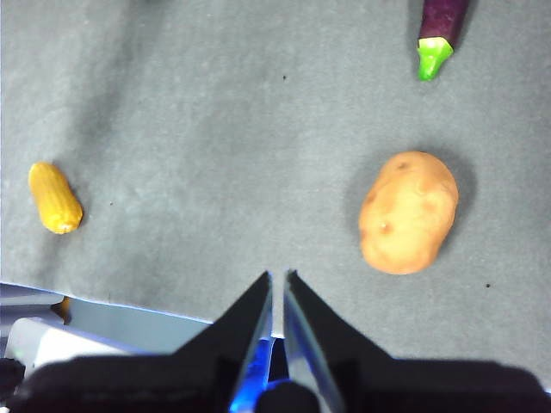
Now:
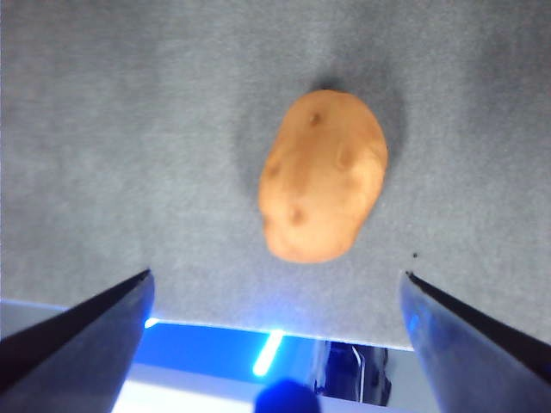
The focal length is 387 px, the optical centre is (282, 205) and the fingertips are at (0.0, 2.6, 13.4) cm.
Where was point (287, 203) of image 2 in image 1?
[379, 219]
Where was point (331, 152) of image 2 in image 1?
[413, 183]
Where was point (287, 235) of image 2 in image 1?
[377, 242]
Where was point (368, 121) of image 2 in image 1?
[441, 168]
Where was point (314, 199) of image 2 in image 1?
[399, 215]
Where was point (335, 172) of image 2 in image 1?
[415, 196]
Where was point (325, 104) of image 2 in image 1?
[409, 157]
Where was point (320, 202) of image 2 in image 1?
[403, 218]
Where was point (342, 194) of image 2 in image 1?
[420, 212]
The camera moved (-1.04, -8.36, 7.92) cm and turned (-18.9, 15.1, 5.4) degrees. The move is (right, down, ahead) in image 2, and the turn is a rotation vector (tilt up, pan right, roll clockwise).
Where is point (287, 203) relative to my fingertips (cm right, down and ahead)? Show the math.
Same point in image 1: (379, 219)
Lens distortion: small
Corrected for the turn = (379, 219) rotated by (18.9, -15.1, -5.4) degrees = (271, 84)
Shift in y = 84 − 203 = -119 px
Pixels from centre = 84 − 205 = -121 px
Depth = (focal length × move down − pixels from centre × move ahead) ÷ shift = (387 × (-8.36) − (-121) × 7.92) ÷ (-119) = (-3235.32 − (-958.32)) ÷ (-119) = -2277 ÷ (-119) = 19.1 cm
Right of the camera = (x − centre x) × depth ÷ focal length = (287 − 282) × 19.1 ÷ 387 = 0.2 cm
Down from the camera = (y − centre y) × depth ÷ focal length = (203 − 205) × 19.1 ÷ 387 = -0.1 cm
Offset = (right, down, depth) − fingertips = (0.2, -0.1, 19.1) − (0.0, 2.6, 13.4) = (0.2, -2.7, 5.7) cm
Between the fingers? no
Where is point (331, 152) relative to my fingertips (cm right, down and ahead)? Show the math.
Same point in image 1: (413, 183)
Lens distortion: small
Corrected for the turn = (413, 183) rotated by (18.9, -15.1, -5.4) degrees = (303, 44)
Shift in y = 44 − 152 = -108 px
Pixels from centre = 44 − 205 = -161 px
Depth = (focal length × move down − pixels from centre × move ahead) ÷ shift = (387 × (-8.36) − (-161) × 7.92) ÷ (-108) = (-3235.32 − (-1275.12)) ÷ (-108) = -1960.2 ÷ (-108) = 18.2 cm
Right of the camera = (x − centre x) × depth ÷ focal length = (331 − 282) × 18.2 ÷ 387 = 2.3 cm
Down from the camera = (y − centre y) × depth ÷ focal length = (152 − 205) × 18.2 ÷ 387 = -2.5 cm
Offset = (right, down, depth) − fingertips = (2.3, -2.5, 18.2) − (0.0, 2.6, 13.4) = (2.3, -5.1, 4.8) cm
Between the fingers? no
